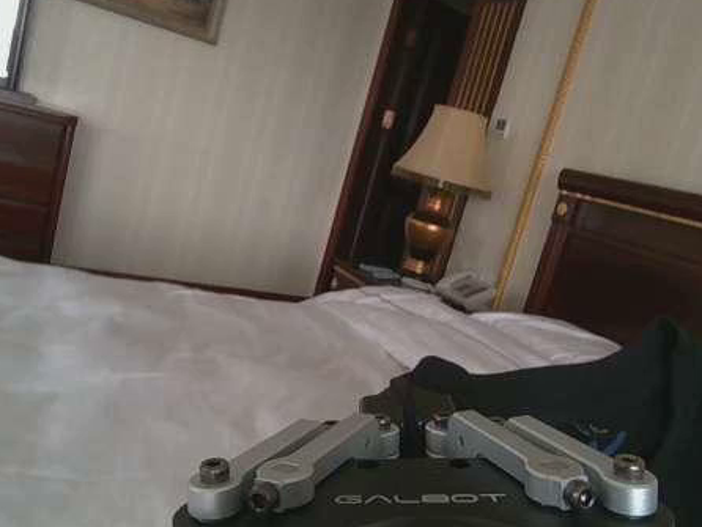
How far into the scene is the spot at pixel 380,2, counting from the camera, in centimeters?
363 centimetres
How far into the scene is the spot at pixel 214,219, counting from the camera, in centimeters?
353 centimetres
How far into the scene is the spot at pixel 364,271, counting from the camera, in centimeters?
247 centimetres
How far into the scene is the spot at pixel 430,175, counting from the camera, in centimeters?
246 centimetres
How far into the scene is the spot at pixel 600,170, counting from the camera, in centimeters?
219 centimetres
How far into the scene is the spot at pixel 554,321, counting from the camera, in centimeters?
202 centimetres
